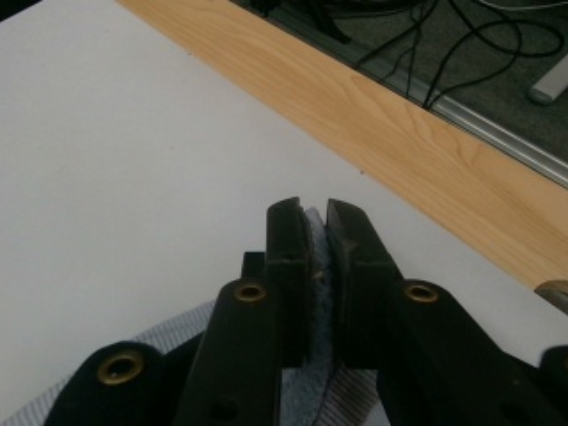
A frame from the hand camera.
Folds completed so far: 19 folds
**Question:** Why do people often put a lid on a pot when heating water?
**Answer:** A lid traps heat and steam, so the water boils faster.

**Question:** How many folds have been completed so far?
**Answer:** 19 folds have been completed so far.

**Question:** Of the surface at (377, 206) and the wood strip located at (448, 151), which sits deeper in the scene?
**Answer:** The farther one is the wood strip located at (448, 151).

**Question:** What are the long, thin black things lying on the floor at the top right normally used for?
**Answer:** Carrying power or data

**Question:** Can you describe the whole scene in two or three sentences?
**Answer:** A black two-fingered gripper holds a piece of light blue-grey striped fabric between its jaws. Beneath it is a plain white surface bordered by a light wood-coloured strip. Dark cables lie on a grey floor in the top right.

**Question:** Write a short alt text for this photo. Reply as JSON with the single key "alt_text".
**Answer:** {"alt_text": "A black robot gripper pinching a piece of striped fabric over a white surface with a wooden edge"}

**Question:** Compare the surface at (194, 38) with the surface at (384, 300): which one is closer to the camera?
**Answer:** The surface at (384, 300), it seems.

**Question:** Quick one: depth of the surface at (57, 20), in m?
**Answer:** The surface at (57, 20) sits about 0.390 m away.

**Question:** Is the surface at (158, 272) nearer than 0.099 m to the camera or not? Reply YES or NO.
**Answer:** NO

